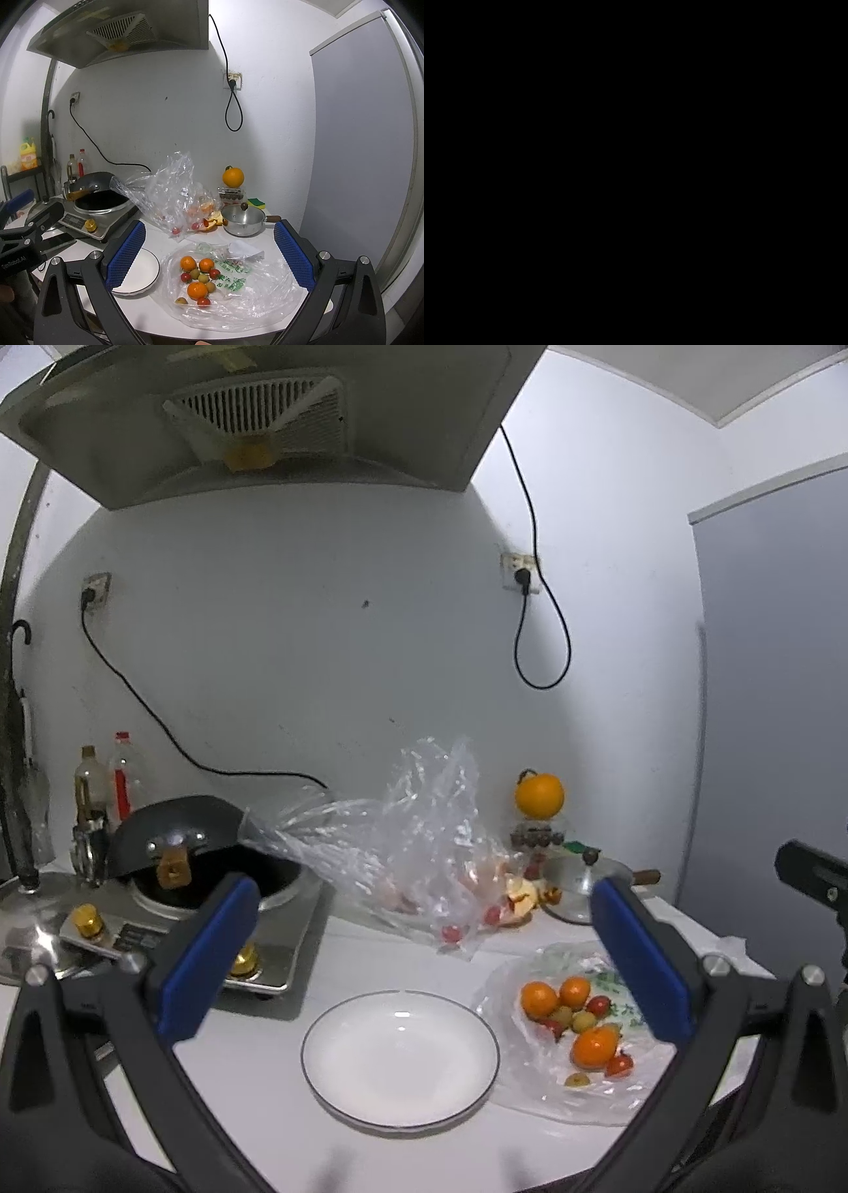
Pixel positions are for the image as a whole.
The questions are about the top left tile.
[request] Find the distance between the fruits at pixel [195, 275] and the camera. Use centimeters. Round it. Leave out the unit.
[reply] 34
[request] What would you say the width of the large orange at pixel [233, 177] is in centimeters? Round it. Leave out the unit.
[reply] 10
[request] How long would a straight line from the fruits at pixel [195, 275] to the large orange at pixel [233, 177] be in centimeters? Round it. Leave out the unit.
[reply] 44
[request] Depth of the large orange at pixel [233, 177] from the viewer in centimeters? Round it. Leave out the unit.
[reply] 70
